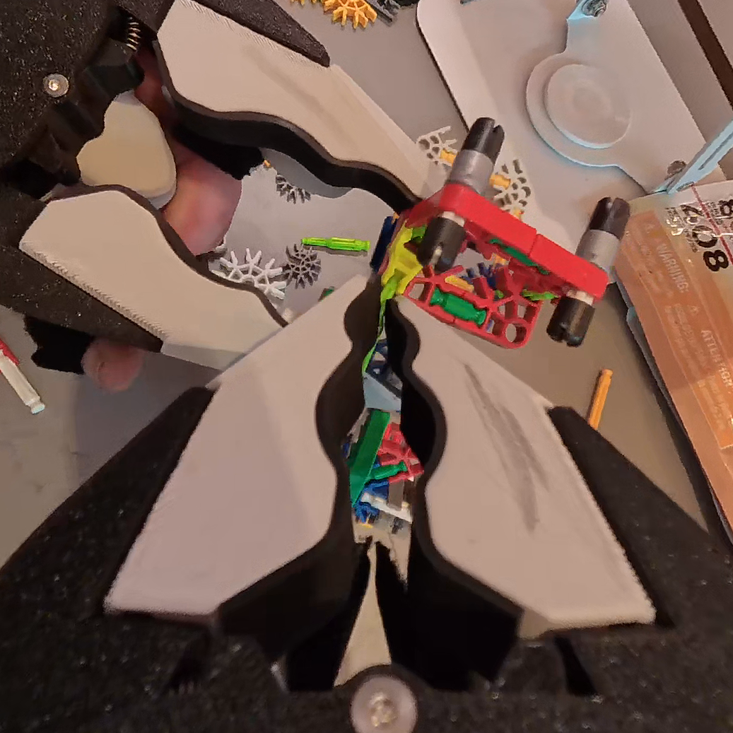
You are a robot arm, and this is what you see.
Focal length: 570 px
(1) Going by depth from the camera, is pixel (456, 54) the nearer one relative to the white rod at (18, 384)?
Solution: no
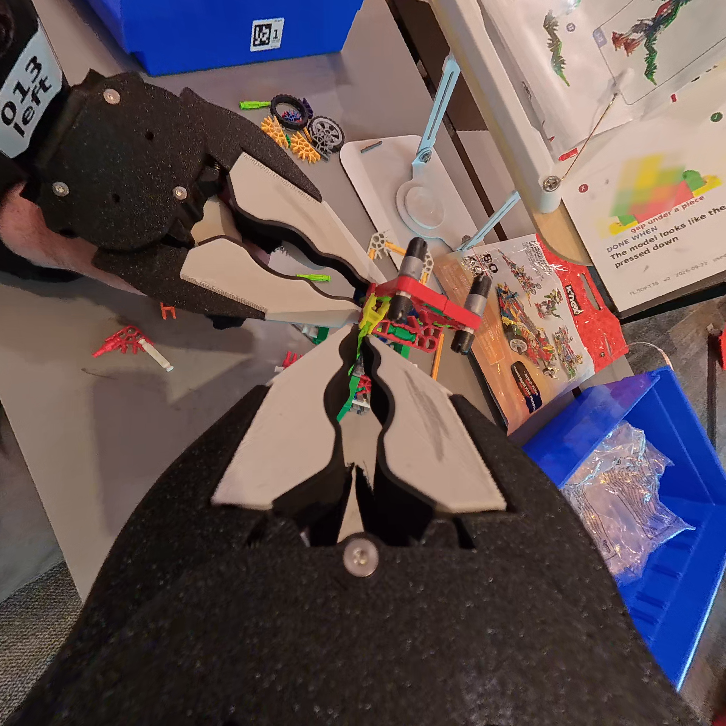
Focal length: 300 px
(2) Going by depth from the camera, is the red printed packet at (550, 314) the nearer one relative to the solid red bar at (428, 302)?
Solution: no
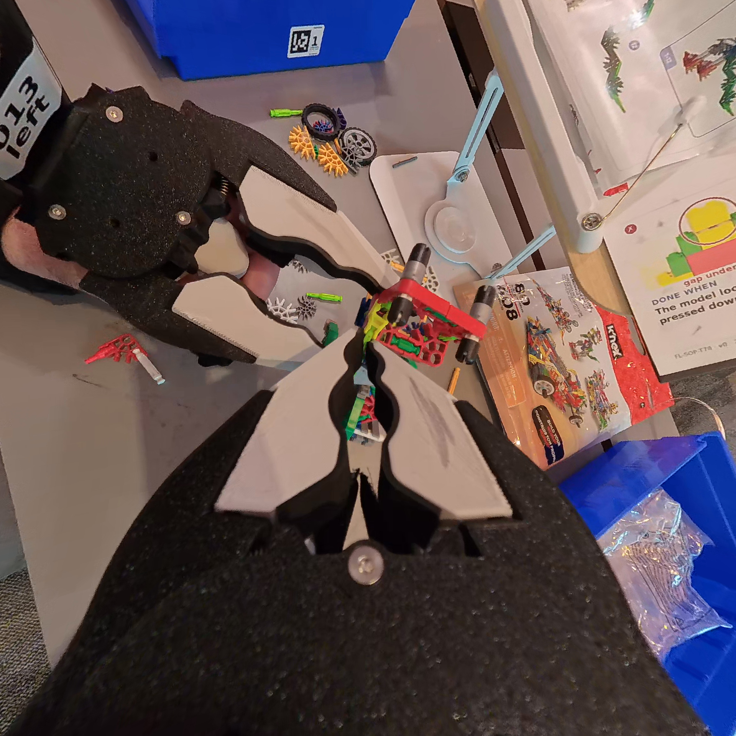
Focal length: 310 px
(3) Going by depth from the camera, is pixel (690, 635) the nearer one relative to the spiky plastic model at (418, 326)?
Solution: no
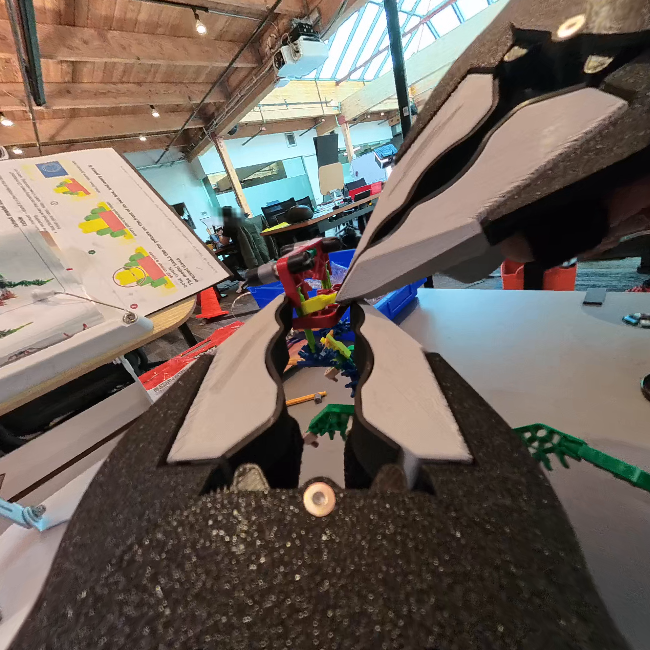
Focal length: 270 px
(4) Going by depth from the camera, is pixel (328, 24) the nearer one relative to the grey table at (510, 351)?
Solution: no
